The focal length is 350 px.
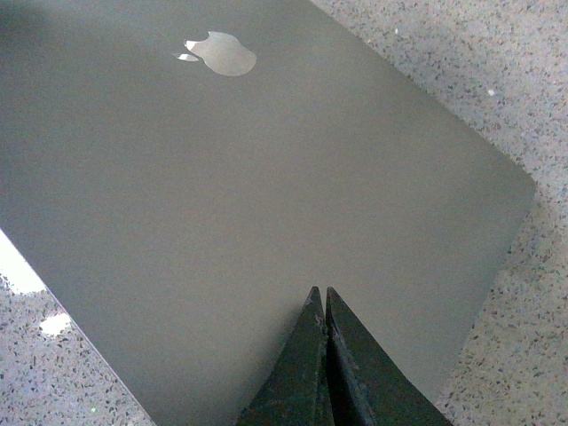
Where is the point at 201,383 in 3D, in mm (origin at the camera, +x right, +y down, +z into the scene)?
(-23, 47, 99)

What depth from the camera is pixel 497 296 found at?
195 millimetres

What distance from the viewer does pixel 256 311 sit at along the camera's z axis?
10.8cm

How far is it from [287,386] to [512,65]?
255 millimetres

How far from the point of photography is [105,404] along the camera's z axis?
19.3 cm

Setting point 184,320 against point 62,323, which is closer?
point 184,320

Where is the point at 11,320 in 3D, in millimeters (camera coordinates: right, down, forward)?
(-160, 61, 206)

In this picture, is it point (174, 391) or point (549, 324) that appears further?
point (549, 324)

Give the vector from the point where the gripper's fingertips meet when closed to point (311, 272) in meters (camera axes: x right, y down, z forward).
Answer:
(0.001, -0.004, 0.020)

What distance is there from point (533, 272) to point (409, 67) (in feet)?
0.48

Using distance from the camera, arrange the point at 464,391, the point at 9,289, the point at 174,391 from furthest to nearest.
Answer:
the point at 9,289 > the point at 464,391 > the point at 174,391

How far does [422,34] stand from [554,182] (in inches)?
4.97

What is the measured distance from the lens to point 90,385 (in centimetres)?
19.6

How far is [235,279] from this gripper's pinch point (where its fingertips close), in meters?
0.03

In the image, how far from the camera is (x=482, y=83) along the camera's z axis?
22.5 centimetres

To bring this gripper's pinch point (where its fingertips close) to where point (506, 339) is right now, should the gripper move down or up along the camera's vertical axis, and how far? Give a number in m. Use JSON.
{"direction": "down", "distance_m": 0.044}

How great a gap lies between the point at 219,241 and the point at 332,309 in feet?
0.15

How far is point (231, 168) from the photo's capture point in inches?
5.24

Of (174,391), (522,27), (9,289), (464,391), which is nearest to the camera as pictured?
(174,391)

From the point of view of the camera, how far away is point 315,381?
65mm

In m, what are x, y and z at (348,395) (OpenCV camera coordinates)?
(0.013, 0.037, 0.072)

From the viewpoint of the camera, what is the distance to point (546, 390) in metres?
0.18

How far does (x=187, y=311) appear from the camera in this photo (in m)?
0.11

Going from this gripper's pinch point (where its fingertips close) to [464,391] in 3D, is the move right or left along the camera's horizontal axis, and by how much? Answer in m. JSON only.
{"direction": "right", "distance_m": 0.088}

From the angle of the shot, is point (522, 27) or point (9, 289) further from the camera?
point (522, 27)

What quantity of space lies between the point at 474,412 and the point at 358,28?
0.795ft
